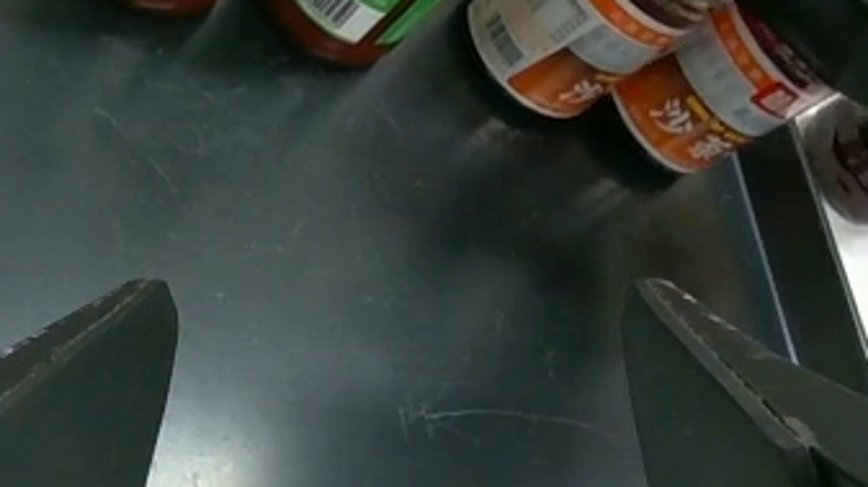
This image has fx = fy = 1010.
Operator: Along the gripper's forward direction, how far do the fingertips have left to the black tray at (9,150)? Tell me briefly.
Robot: Looks like 0.084 m.
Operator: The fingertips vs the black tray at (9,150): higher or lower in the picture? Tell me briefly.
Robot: The fingertips are lower in the picture.
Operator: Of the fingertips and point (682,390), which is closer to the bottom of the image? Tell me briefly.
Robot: Point (682,390) is nearer the bottom of the image than the fingertips.
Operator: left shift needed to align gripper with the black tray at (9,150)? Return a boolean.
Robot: True
